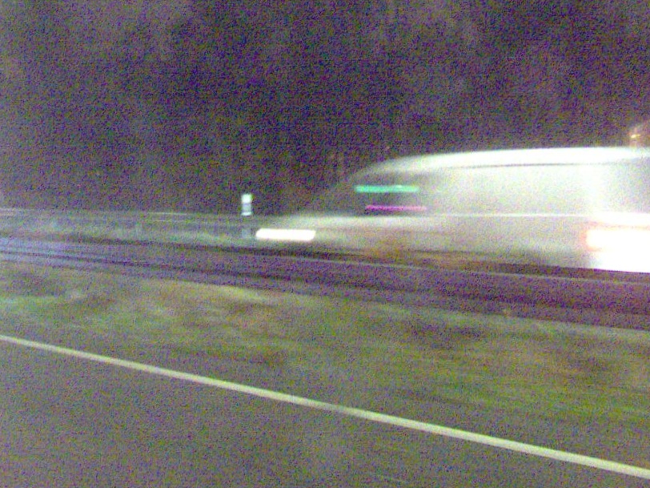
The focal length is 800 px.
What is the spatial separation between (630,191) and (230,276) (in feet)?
13.5

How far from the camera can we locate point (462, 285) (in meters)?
6.31

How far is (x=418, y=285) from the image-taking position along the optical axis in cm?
650

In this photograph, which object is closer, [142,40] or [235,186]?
[235,186]

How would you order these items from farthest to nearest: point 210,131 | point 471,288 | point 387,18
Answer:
point 387,18
point 210,131
point 471,288

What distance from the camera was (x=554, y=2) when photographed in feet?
102

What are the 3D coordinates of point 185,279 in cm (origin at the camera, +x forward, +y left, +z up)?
(778, 137, -34)

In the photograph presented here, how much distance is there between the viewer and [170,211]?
83.7ft

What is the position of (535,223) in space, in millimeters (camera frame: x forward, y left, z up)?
(8984, -2192, 242)

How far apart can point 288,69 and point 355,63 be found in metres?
9.47

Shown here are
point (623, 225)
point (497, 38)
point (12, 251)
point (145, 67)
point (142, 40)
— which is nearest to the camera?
point (623, 225)

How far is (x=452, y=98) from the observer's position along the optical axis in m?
62.1

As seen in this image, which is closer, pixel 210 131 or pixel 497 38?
pixel 210 131

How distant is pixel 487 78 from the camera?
31729 mm

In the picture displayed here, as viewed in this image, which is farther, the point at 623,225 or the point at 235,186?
the point at 235,186

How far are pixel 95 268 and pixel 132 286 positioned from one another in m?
1.08

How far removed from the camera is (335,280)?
6918 millimetres

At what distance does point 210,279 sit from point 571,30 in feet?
82.1

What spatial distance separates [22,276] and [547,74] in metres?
30.3

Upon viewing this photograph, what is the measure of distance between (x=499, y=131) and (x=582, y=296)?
27.0 metres

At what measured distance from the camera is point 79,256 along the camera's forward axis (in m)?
8.68

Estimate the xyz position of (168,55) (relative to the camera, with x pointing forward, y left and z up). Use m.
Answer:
(47.26, 9.53, 11.16)

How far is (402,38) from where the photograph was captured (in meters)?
50.8
